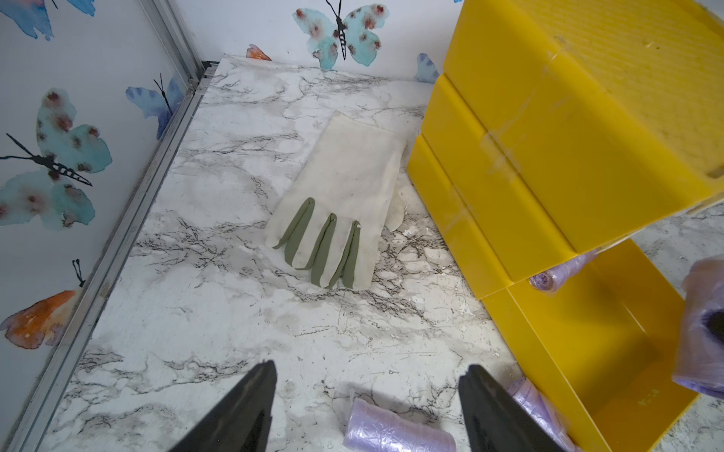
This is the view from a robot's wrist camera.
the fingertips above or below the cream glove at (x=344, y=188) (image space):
Below
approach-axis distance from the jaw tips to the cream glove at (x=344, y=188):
29 cm
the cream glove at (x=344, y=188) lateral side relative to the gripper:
Left
